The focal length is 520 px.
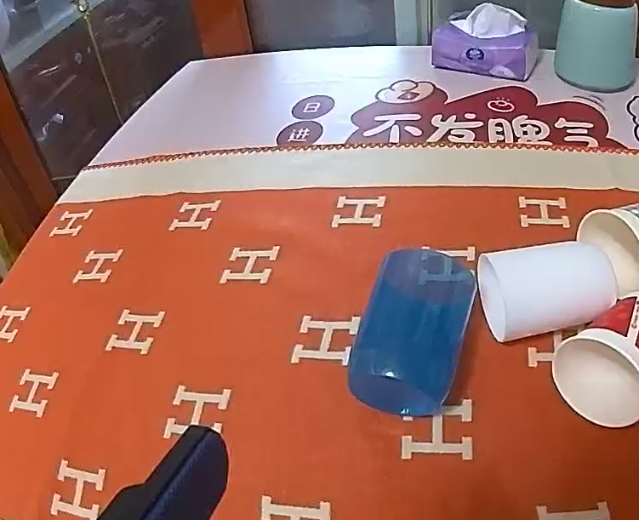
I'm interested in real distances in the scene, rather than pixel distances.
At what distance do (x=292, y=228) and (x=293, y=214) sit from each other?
2.2 cm

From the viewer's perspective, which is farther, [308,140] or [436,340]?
[308,140]

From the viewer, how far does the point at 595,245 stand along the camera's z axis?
357mm

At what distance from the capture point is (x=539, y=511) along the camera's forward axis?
0.915ft

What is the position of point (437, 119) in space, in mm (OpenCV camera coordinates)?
(139, -172, 611)

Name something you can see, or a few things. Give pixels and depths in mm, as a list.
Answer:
- red cup [618, 355]: 278 mm
- teal canister [596, 36]: 566 mm
- blue plastic cup [413, 334]: 332 mm
- purple tissue box [486, 44]: 652 mm
- orange tablecloth [248, 338]: 422 mm
- white cup [550, 291]: 339 mm

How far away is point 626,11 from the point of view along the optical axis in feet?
1.756

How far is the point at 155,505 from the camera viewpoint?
89mm

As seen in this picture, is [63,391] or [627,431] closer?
[627,431]

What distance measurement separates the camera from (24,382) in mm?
433

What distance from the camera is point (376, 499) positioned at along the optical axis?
309 millimetres

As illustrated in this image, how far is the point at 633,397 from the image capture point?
27.7cm

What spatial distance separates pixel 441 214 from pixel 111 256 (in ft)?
1.135

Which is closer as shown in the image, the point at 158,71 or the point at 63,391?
the point at 63,391

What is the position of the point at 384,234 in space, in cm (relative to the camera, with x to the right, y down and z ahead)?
(5.9, -2.4, 47.9)

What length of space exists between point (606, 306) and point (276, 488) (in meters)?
0.270

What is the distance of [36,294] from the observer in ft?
1.694

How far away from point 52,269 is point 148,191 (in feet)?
0.482
